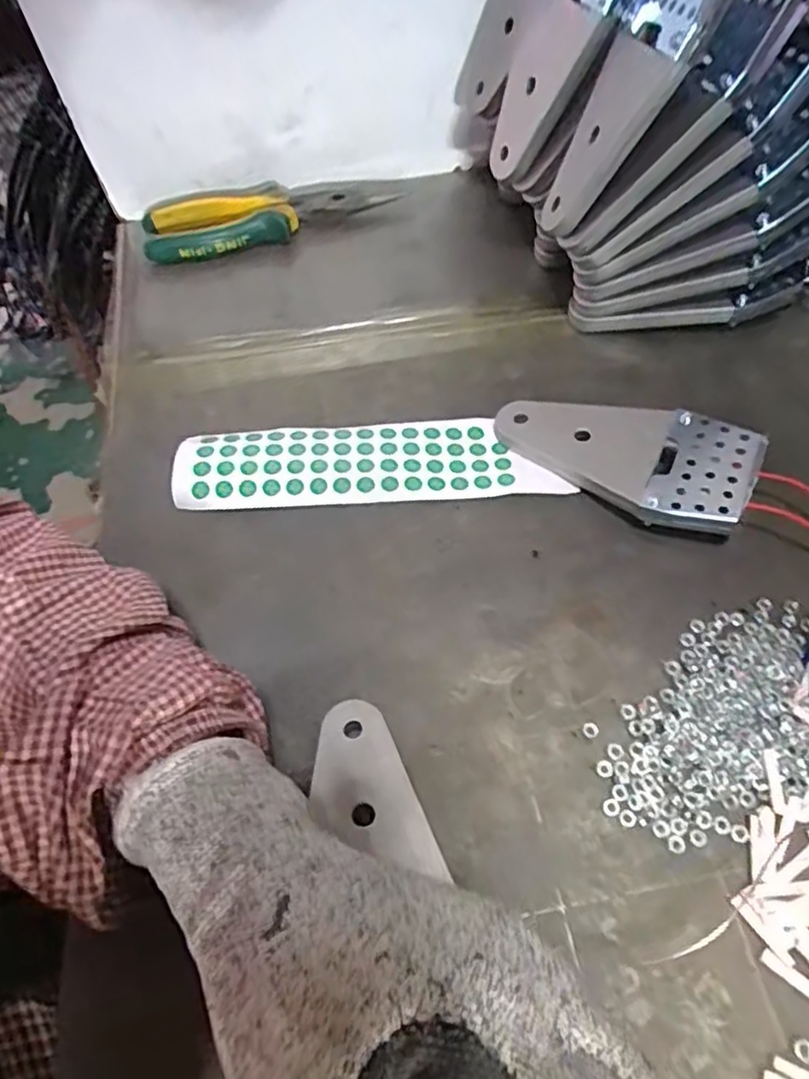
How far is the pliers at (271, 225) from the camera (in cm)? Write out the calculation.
Opposite edges: (142, 231), (402, 193)
True size across the line of sight ≈ 19.7 cm
Size in pixels = √((402 − 142)² + (231 − 193)²) = 263 px
Focal length ≈ 640 px
Distance = focal length × true size / size in pixels = 640 × 19.7 / 263 = 47.9 cm
